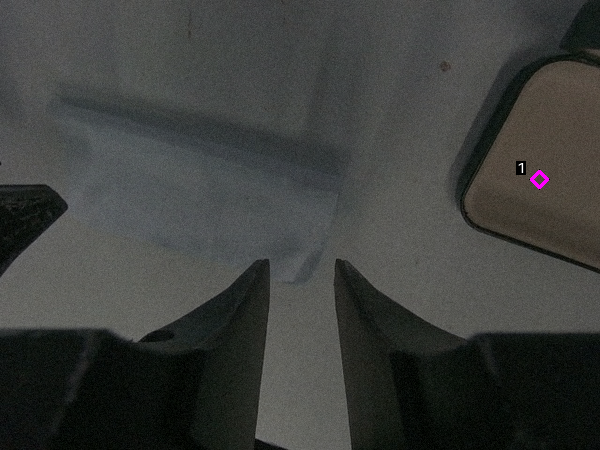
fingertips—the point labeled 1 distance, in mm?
That's about 106 mm.
